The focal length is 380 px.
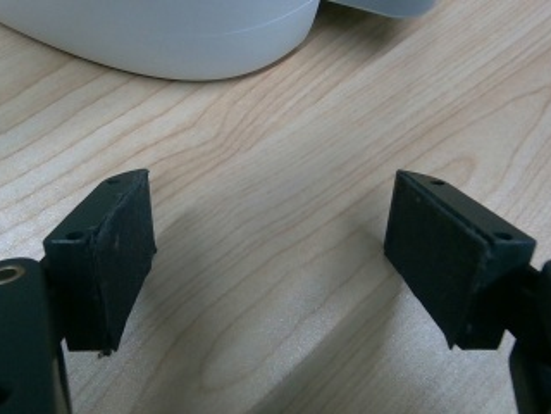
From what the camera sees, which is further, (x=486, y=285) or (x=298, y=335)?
(x=298, y=335)

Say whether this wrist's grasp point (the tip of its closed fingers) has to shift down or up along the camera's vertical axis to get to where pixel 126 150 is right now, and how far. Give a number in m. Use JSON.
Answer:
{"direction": "up", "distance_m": 0.020}

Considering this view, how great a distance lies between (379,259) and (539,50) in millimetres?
111

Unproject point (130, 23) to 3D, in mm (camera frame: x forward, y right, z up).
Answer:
(107, -43, 54)

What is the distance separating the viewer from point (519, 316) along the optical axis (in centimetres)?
6.4

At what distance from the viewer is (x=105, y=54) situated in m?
0.119

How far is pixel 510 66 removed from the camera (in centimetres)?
14.4

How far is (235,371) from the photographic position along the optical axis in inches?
3.55

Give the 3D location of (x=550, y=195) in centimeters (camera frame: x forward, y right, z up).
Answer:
(12.0, 8.3, 0.3)

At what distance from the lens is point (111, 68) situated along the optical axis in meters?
0.128

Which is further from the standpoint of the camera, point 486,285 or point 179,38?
point 179,38

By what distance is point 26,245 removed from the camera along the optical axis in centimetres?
9.8

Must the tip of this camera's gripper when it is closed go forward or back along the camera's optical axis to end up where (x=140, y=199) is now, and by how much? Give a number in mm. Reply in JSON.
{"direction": "back", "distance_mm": 30}

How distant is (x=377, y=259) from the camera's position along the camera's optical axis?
10.6 cm

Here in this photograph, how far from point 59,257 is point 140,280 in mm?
24

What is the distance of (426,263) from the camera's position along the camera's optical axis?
79 millimetres

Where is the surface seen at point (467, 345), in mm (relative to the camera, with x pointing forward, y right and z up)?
(70, 34, -25)

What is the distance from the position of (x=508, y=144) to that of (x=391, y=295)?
68 mm

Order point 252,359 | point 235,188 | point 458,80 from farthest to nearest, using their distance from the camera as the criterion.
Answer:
point 458,80, point 235,188, point 252,359

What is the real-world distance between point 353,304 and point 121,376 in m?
0.061

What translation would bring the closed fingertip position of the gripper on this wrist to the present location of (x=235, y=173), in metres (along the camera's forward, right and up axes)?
(0.002, -0.014, 0.012)

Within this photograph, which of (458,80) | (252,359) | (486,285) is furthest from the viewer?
(458,80)

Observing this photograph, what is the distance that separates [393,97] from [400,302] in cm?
7.1

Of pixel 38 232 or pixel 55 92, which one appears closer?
pixel 38 232

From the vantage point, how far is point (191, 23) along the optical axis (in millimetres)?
105

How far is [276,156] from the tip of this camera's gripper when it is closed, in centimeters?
1.9

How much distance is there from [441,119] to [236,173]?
72 millimetres
